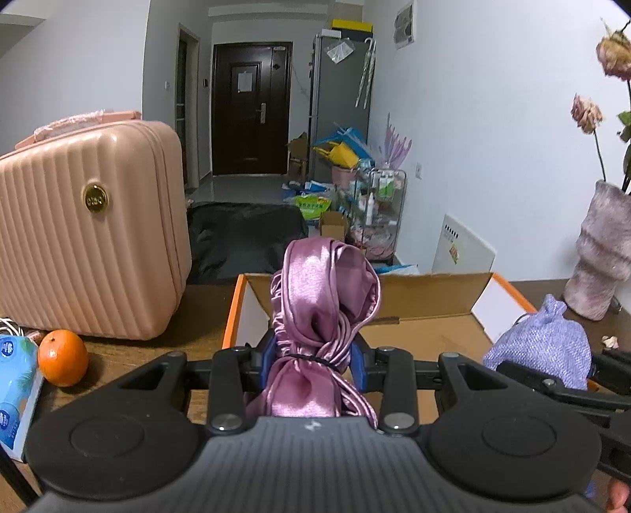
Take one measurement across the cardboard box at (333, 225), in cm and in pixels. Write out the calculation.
Actual size ≈ 18.6 cm
Opposite edges: (319, 222), (346, 228)
Apparent size = √((346 − 319)² + (228 − 222)²) = 28 px
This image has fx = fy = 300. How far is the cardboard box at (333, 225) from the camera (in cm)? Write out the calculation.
Depth = focal length × actual size ÷ apparent size = 300 × 18.6 ÷ 28 = 199.3 cm
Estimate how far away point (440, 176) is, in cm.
138.4
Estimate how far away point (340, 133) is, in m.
2.355
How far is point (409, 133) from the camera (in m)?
1.716
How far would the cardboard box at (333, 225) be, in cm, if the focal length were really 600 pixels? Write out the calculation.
Depth = focal length × actual size ÷ apparent size = 600 × 18.6 ÷ 28 = 398.6 cm
